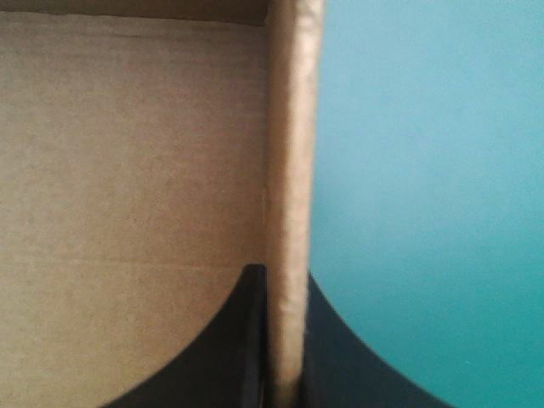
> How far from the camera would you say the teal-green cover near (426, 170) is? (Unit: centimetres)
It's about 20.9 centimetres away.
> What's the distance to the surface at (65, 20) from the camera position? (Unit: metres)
The camera is 0.154 metres from the surface at (65, 20).
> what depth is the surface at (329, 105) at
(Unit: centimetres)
It's about 20.0 centimetres away.
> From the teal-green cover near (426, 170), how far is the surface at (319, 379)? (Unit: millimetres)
Somewhere around 162 millimetres.
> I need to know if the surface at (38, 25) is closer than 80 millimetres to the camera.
no
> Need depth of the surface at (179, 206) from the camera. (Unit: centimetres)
16.9 centimetres.
